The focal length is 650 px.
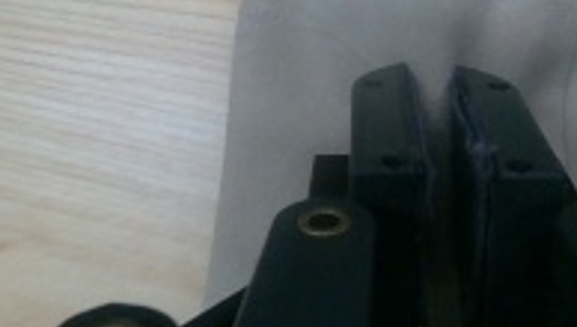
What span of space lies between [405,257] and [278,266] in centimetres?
1.9

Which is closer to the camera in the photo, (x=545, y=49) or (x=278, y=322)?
(x=278, y=322)

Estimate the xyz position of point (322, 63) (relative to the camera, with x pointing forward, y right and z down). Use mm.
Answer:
(149, 8, -23)

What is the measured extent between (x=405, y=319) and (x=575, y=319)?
0.071 ft

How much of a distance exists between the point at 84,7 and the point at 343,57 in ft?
0.262

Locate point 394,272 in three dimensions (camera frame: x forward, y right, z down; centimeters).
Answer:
(7.9, 1.3, 1.3)

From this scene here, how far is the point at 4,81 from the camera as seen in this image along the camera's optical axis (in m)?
0.177

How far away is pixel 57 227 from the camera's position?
0.515ft

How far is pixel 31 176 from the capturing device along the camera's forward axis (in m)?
0.164

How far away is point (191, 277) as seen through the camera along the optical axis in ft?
0.465

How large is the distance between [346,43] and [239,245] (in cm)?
5.2

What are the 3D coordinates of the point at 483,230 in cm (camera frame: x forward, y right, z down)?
(7.7, 2.4, 0.8)

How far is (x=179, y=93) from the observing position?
167 mm

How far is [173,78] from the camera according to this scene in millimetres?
169

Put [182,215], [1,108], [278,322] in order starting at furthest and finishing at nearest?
[1,108] → [182,215] → [278,322]

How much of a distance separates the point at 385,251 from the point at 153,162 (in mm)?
93

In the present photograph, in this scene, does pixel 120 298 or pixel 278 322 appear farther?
pixel 120 298

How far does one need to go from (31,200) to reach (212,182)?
44 mm

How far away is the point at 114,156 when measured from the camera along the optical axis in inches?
6.39

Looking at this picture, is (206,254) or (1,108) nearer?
(206,254)

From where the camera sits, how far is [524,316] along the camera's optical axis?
0.255 feet

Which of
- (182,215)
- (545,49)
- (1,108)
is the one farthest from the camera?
(1,108)

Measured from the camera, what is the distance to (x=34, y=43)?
180mm
